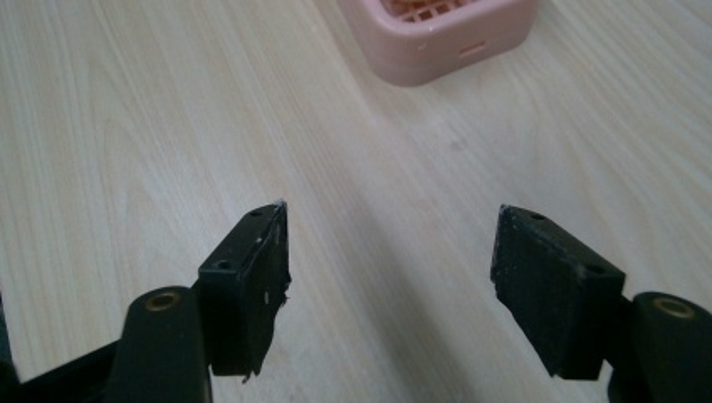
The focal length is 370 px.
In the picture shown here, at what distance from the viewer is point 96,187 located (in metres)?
0.178

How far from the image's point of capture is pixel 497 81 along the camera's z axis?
177 millimetres

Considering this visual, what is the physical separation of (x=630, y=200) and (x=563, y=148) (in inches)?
1.37

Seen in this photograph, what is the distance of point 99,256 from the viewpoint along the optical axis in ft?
0.547

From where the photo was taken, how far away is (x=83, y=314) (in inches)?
6.25

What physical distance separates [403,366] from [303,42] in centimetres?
16.4

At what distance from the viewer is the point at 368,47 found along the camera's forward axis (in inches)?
6.88

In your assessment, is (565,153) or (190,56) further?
(190,56)

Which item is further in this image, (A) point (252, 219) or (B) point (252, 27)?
(B) point (252, 27)

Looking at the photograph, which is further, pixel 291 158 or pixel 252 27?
pixel 252 27

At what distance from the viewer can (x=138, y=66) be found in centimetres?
19.9

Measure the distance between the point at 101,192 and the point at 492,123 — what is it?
191 mm

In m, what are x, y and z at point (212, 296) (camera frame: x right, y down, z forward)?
(-0.026, 0.018, 0.067)

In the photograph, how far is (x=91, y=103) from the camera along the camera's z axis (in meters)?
0.194

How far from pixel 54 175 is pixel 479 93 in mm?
215

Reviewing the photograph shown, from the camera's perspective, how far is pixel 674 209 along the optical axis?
153mm

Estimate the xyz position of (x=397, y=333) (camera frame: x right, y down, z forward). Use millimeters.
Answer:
(17, 53, 146)

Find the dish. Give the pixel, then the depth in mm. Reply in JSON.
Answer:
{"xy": [445, 32], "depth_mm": 155}
